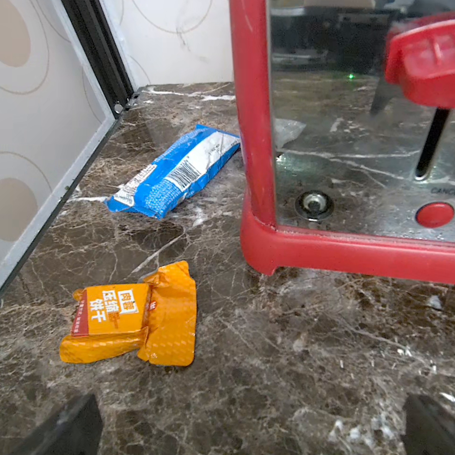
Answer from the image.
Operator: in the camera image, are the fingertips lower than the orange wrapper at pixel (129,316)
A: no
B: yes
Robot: B
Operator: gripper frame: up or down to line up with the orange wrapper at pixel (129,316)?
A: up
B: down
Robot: B
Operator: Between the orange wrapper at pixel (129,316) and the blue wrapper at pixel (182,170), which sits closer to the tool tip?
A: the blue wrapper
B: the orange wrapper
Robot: B
